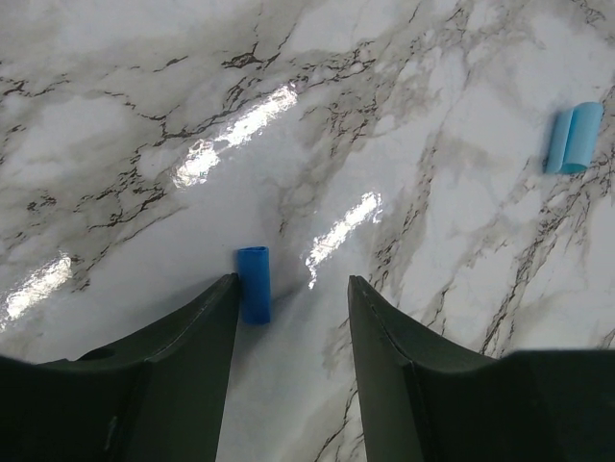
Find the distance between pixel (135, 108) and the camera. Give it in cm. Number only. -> 13.4
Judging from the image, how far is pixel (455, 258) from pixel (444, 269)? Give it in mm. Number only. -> 10
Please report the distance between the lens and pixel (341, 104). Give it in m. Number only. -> 0.169
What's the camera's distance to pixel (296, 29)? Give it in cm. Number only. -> 15.7
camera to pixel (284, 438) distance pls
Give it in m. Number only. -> 0.170
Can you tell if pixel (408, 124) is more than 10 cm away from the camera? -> yes
